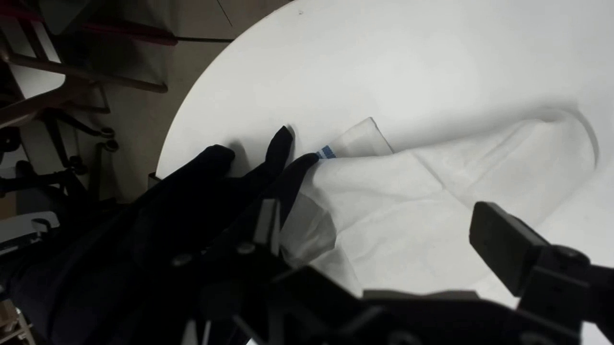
i need the depth for the black cloth at (144, 249) -> 32.3 cm
Can you tell me which is farther away, pixel (35, 57) or pixel (449, 165)? -> pixel (35, 57)
Find the depth of the white cloth at (407, 211). -> 37.9 cm
